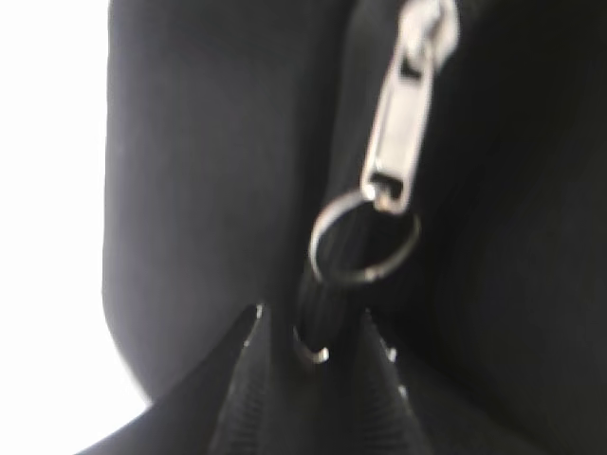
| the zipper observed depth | 8cm |
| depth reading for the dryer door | Not visible |
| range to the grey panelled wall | No grey panelled wall in this image |
